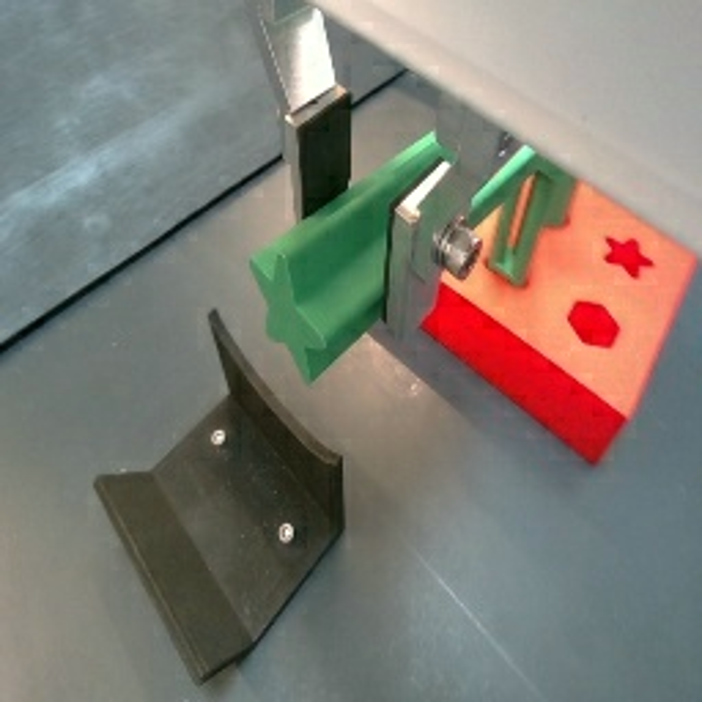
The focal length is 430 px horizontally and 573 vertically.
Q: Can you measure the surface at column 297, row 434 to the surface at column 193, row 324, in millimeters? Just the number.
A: 170
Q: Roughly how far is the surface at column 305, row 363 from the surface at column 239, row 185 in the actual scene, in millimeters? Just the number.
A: 375
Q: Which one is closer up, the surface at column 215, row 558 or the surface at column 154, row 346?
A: surface at column 215, row 558
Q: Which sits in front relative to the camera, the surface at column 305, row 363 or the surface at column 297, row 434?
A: surface at column 305, row 363
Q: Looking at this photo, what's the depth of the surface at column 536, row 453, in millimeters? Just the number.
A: 311
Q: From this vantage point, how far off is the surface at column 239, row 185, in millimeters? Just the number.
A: 471
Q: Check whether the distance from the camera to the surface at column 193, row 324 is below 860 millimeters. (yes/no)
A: Yes.
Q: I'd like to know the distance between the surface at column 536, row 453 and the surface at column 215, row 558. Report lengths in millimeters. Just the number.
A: 230
